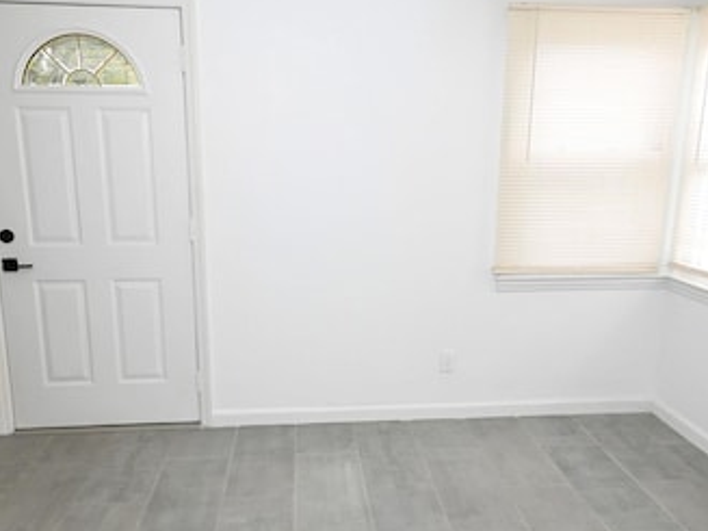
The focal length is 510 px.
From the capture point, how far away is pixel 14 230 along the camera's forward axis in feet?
8.20

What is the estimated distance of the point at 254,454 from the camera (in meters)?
2.56

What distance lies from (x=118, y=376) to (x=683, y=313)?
9.92ft

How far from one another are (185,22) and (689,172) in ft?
8.68

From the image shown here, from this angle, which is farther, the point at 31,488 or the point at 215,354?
the point at 215,354

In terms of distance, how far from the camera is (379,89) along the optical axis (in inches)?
98.6

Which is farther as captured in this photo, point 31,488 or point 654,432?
point 654,432

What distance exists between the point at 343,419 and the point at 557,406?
123 cm

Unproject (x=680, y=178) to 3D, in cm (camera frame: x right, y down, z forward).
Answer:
(173, -47, 271)

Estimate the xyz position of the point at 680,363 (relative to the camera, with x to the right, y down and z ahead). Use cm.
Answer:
(174, 51, 279)

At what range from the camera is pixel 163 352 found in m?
2.71

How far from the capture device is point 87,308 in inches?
103

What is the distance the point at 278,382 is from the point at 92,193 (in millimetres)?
1369

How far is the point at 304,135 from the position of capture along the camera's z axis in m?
2.52

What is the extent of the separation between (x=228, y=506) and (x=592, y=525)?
148cm

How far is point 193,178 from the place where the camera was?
2510 mm

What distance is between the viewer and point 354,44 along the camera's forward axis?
8.00 ft

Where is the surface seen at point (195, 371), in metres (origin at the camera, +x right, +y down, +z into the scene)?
(-0.85, 0.56, 2.74)

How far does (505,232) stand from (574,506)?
1.29 m

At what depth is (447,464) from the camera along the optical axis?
2496 mm
